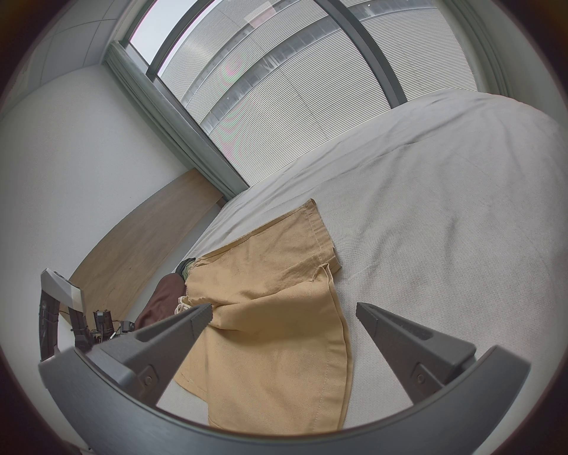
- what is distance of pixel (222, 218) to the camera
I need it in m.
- 0.993 m
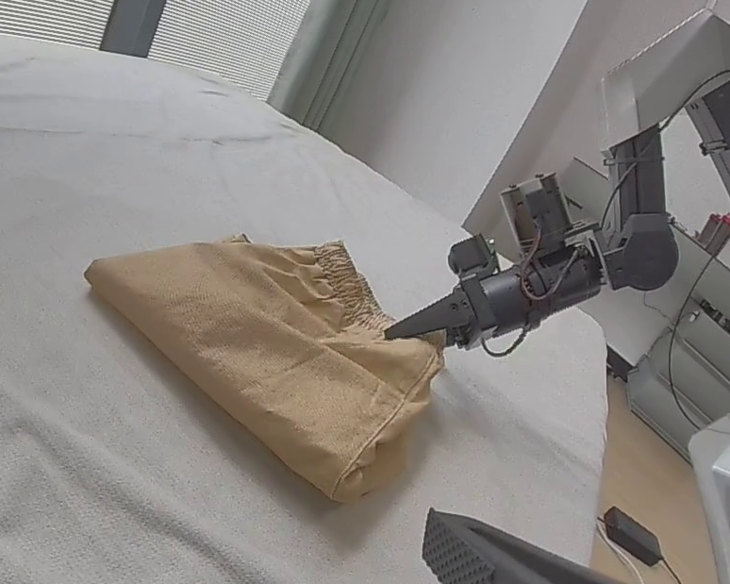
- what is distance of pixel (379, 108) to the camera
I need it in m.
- 2.194 m
